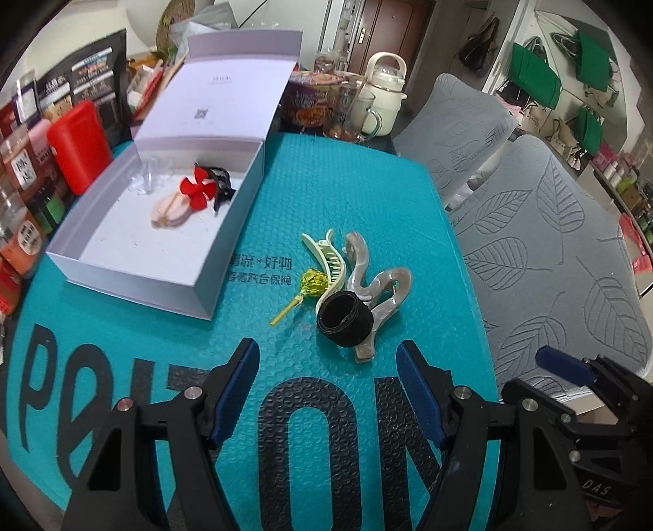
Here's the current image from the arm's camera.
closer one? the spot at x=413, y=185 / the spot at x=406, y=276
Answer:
spot at x=406, y=276
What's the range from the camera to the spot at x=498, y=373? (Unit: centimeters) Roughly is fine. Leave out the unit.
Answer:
29
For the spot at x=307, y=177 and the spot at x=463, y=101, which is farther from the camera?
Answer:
spot at x=463, y=101
